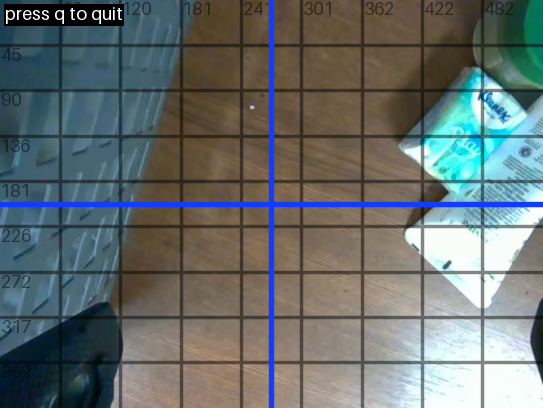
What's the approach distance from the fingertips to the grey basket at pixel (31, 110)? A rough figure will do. The grey basket at pixel (31, 110) lies ahead of the gripper tips, along the gripper axis, by 5 centimeters.
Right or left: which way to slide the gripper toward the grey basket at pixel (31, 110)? With the gripper as reference, the grey basket at pixel (31, 110) sits to the left.
